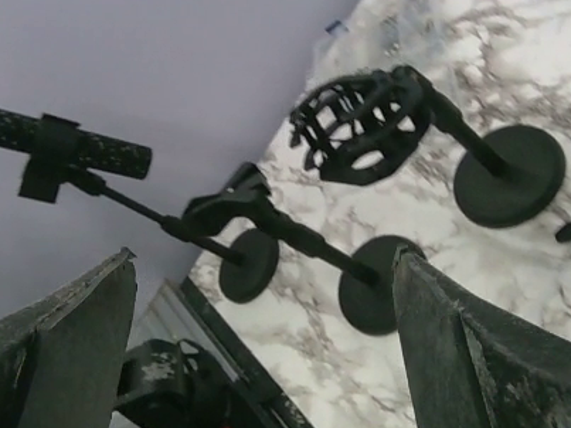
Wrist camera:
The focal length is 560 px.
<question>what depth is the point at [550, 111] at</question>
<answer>~0.542 metres</answer>
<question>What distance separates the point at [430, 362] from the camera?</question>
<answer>~0.105 metres</answer>
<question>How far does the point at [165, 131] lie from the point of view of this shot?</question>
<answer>~0.843 metres</answer>
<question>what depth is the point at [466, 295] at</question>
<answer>~0.110 metres</answer>
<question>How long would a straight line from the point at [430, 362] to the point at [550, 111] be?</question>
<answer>~0.512 metres</answer>
